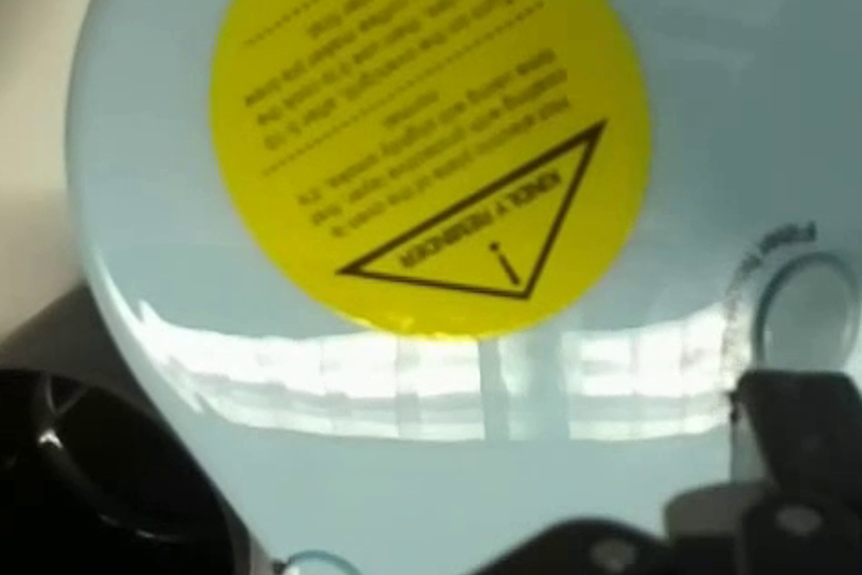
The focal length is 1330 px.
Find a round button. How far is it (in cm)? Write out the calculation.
Position in the image: (808, 321)
Opposite edges: (761, 312), (859, 312)
Apparent size = 859 - 761 = 98 px
Physical size ≈ 1.4 cm
Distance from the camera = focal length × physical size / apparent size = 1330 × 1.4 / 98 = 19.0 cm
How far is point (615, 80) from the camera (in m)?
0.18
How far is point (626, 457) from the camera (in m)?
0.20
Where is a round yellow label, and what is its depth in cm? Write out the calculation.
Position in the image: (430, 121)
Opposite edges: (211, 115), (648, 115)
Apparent size = 648 - 211 = 437 px
Physical size ≈ 6.3 cm
Distance from the camera = focal length × physical size / apparent size = 1330 × 6.3 / 437 = 19.2 cm
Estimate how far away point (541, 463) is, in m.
0.20
